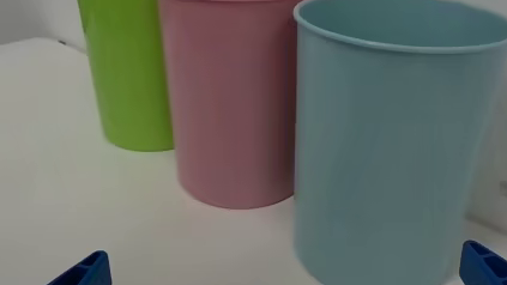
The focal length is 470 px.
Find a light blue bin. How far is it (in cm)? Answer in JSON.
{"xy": [392, 119], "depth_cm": 31.3}
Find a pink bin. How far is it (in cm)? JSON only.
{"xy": [230, 53], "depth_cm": 41.5}
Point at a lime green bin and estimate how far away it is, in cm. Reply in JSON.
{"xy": [119, 10], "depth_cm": 50.8}
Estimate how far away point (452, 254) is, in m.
0.407
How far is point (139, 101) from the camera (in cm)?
56.2
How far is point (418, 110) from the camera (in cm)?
30.7
